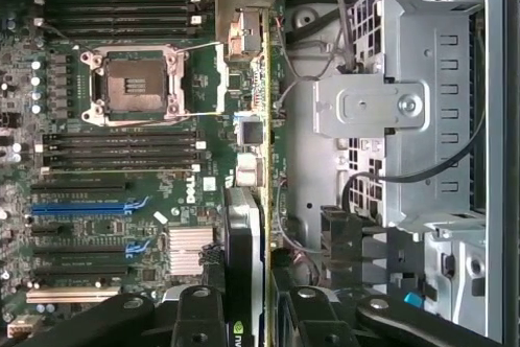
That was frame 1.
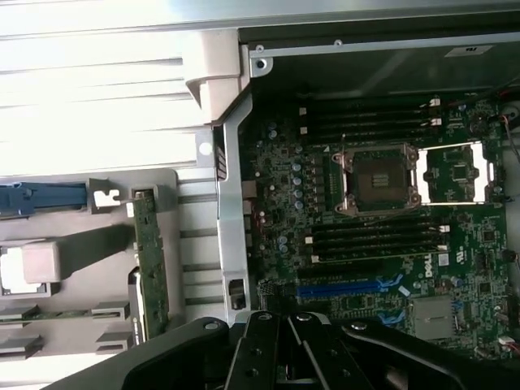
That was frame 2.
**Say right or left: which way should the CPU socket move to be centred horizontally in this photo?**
left

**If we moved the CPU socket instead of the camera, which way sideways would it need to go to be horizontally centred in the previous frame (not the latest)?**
right

